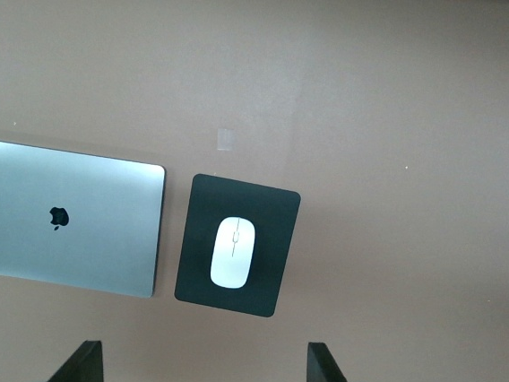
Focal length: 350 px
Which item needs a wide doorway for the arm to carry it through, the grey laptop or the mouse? The grey laptop.
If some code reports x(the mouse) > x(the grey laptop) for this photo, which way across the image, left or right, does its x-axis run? Right.
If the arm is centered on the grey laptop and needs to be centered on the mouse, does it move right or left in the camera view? Right.
